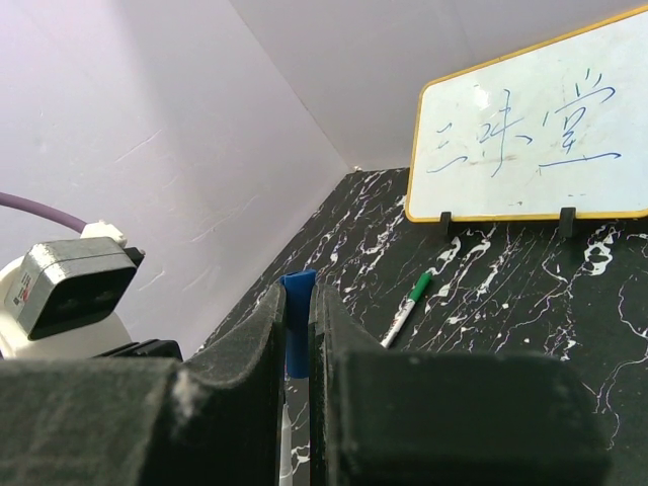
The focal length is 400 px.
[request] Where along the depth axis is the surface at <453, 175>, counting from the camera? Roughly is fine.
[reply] About 21 inches
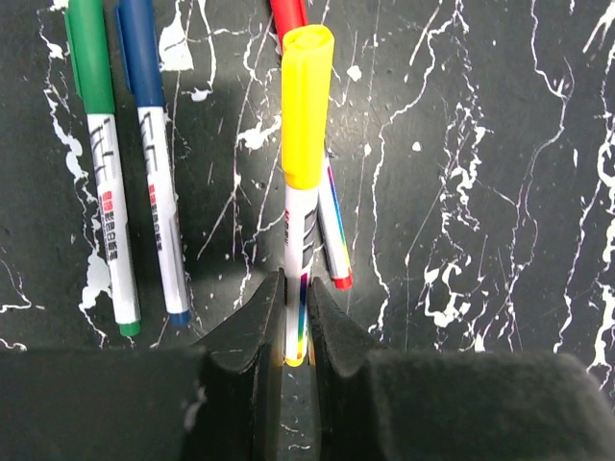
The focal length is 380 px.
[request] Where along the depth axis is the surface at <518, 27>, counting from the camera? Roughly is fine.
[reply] About 7 inches
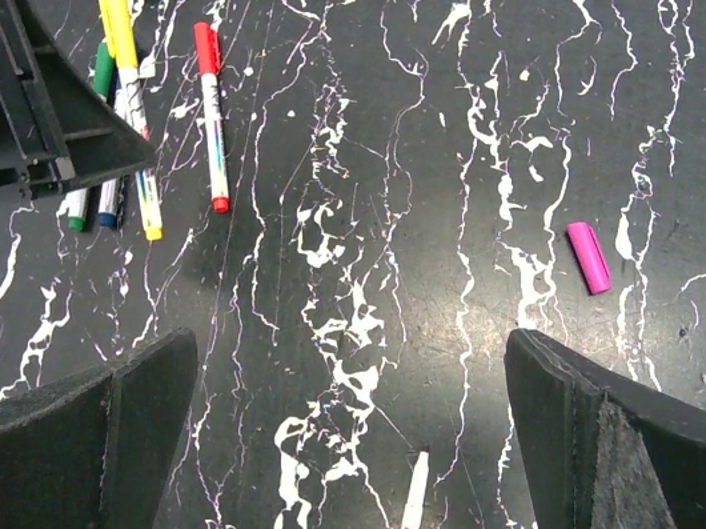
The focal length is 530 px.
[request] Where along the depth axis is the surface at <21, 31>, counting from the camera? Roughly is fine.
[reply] About 9 inches
